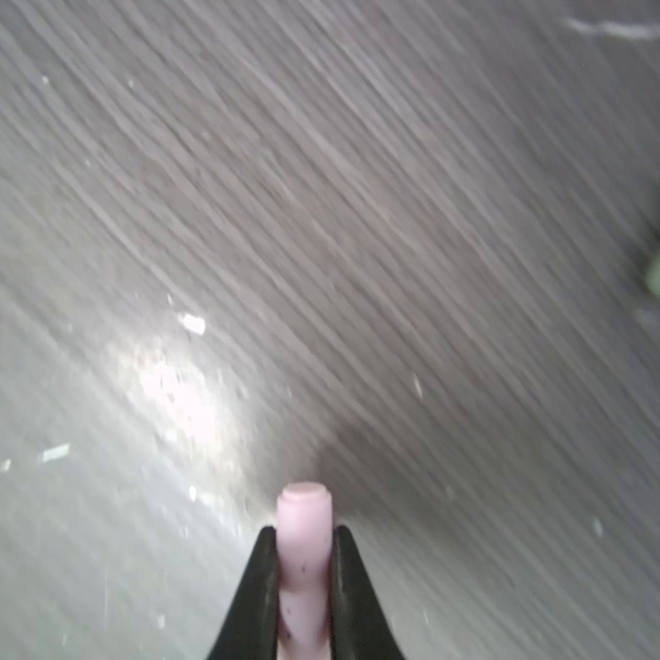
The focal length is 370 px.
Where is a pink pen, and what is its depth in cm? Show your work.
Location: (303, 521)
Endpoints: (280, 570), (328, 570)
Size in the image = 328 − 280 = 48 px
Physical size ≈ 1.0 cm
Depth = focal length × physical size ÷ size in the image = 370 × 1.0 ÷ 48 = 7.7 cm
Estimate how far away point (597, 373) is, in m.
0.094
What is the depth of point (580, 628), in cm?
10.6
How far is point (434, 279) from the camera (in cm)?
9.3
